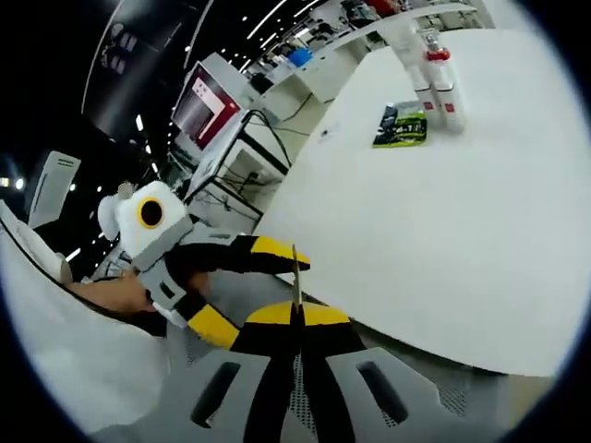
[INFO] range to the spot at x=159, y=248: 0.144 metres.
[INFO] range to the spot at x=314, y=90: 2.605 metres.
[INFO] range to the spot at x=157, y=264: 0.141 metres.
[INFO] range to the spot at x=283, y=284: 0.323 metres.
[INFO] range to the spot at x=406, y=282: 0.188 metres.
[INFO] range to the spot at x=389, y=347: 0.160 metres.
